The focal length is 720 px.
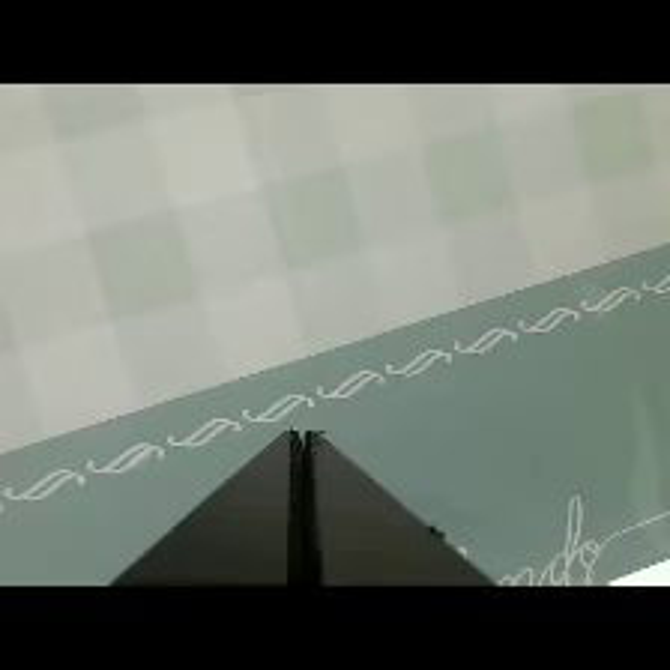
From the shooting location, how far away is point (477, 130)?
34.4 centimetres

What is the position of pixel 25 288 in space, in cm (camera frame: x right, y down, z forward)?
(-12.0, -2.4, 30.2)

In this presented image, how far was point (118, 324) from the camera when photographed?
12.21 inches

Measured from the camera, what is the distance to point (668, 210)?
0.369 meters

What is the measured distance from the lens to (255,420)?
324 mm

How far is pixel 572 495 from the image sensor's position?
1.180 ft

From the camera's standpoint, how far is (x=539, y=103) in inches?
13.83

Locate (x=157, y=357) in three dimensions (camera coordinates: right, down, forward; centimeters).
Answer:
(-6.8, 0.5, 31.4)

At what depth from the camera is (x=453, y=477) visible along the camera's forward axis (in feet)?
1.135

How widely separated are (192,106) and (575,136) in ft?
0.615

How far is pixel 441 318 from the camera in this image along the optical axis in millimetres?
343

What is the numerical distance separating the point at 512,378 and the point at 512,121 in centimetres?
12.5

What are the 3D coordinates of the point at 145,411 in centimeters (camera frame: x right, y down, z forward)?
(-7.3, 2.8, 31.4)

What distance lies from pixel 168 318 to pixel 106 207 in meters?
0.054

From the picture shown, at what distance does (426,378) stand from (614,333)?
0.339 ft

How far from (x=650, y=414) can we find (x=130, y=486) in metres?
0.260

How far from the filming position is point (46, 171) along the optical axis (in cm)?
30.2

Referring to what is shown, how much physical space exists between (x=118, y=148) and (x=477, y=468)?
0.727 feet
